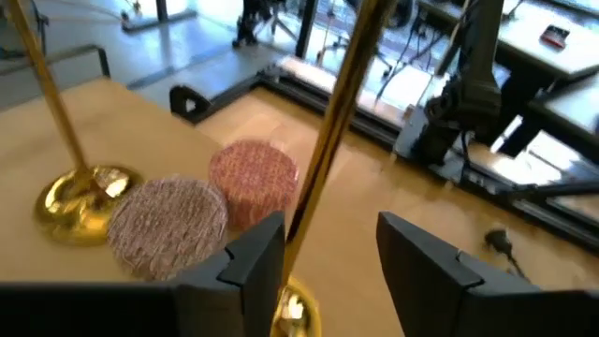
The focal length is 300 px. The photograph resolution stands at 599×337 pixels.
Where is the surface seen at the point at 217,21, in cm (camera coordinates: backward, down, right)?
(-285.3, -141.6, -80.3)

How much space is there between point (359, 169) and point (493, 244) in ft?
0.740

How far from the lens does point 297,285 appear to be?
193 mm

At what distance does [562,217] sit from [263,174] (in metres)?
0.568

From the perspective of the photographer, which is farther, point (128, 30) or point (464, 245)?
point (128, 30)

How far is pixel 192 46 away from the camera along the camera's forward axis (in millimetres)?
2436

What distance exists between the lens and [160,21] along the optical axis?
102.95 inches

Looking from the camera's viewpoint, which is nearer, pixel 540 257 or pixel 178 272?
pixel 178 272

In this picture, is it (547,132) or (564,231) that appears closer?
(564,231)

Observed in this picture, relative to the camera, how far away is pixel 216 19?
2880 mm

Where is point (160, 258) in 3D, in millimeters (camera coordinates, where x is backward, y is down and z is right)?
(-153, 44, -72)

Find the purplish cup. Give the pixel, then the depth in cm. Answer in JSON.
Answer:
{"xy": [168, 225], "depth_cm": 16.6}

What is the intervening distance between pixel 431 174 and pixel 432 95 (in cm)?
13.6

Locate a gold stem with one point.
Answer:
(327, 131)

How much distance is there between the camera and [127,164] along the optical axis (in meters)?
0.237

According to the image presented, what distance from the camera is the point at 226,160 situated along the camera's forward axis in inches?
8.20

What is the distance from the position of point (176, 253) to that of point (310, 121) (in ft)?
1.510

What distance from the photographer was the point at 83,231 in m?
0.185

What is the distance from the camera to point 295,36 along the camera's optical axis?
2.762m
